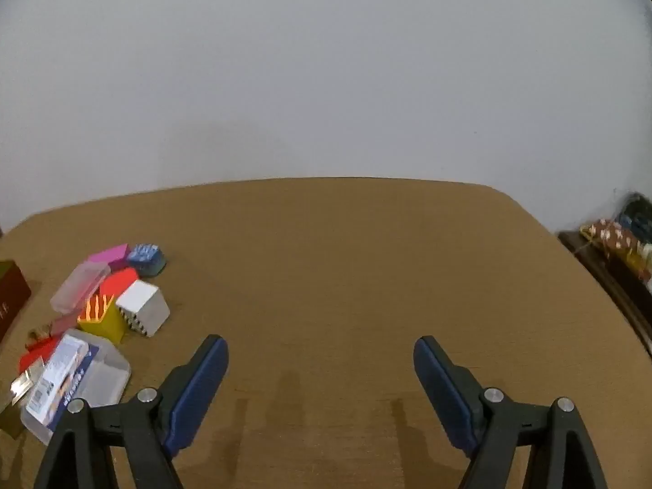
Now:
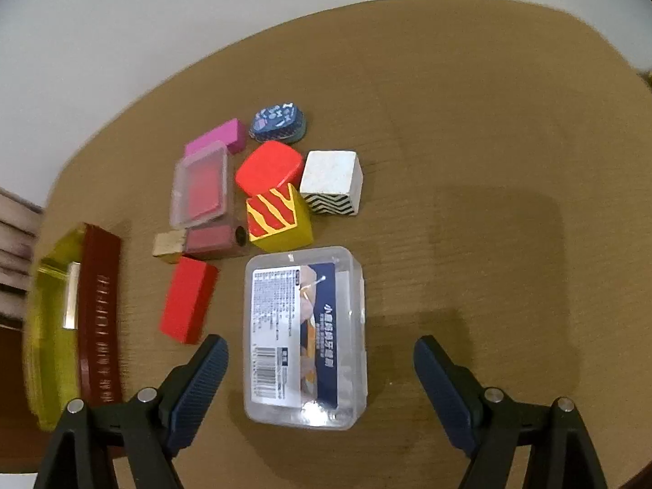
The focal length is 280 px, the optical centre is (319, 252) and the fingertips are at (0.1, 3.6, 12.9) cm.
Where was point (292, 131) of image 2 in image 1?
[148, 267]
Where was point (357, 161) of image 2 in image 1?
[159, 296]
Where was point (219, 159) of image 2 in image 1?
[98, 270]
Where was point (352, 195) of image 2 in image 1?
[144, 318]
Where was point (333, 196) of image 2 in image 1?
[131, 313]
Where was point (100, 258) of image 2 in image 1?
[11, 292]
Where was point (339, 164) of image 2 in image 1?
[144, 293]
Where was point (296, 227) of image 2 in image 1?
[100, 322]
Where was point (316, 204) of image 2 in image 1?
[126, 317]
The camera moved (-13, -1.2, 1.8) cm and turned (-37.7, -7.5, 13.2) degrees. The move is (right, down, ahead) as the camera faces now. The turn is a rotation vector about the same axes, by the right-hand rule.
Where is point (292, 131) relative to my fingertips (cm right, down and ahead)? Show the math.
Match in image 1: (148, 267)
Lens distortion: too large to triangulate
Depth by eye: about 21.6 cm
Right of the camera: about -2.2 cm
Down from the camera: about -10.0 cm
Offset = (right, down, depth) - fingertips = (-2.2, -10.0, 21.6) - (0.1, 3.6, 12.9) = (-2.3, -13.6, 8.7) cm
If I closed now, would that point be between the fingertips? no
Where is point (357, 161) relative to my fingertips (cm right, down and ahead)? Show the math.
Match in image 1: (159, 296)
Lens distortion: too large to triangulate
Depth by eye: about 17.3 cm
Right of the camera: about 2.5 cm
Down from the camera: about -5.9 cm
Offset = (right, down, depth) - fingertips = (2.5, -5.9, 17.3) - (0.1, 3.6, 12.9) = (2.4, -9.5, 4.4) cm
If I closed now, would that point be between the fingertips? no
